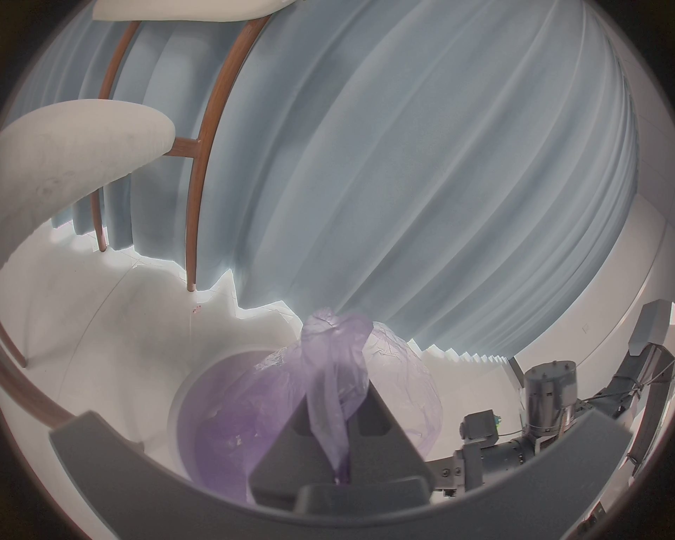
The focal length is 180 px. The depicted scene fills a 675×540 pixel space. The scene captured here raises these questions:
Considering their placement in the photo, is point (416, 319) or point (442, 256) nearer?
point (442, 256)

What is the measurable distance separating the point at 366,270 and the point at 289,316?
32.0 cm

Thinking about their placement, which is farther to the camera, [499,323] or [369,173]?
[499,323]

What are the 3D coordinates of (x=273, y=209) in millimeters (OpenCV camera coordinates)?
(-114, -109, 301)

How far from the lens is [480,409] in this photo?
68.5 centimetres

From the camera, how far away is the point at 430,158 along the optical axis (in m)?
0.267

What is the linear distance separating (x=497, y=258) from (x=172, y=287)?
956 millimetres

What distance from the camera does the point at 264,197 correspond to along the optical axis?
34.8 cm

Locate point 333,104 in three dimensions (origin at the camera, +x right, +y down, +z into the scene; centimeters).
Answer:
(-0.6, -24.0, 20.4)

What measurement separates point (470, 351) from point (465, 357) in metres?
0.076

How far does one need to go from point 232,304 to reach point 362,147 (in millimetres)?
523

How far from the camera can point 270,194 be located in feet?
1.052

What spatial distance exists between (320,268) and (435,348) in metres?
0.862

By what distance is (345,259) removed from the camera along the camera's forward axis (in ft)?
1.323

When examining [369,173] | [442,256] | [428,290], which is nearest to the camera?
[369,173]

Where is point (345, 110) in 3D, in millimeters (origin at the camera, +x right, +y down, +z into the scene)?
(12, -243, 220)

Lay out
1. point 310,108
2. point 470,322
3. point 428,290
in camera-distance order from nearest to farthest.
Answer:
1. point 310,108
2. point 428,290
3. point 470,322

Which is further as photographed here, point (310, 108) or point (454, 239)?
point (454, 239)

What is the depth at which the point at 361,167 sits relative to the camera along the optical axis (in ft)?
1.108

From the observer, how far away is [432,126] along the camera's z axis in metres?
0.250

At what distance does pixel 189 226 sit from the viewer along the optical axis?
0.963ft

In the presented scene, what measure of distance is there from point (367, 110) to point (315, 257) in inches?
13.07

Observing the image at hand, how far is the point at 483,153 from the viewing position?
300 mm
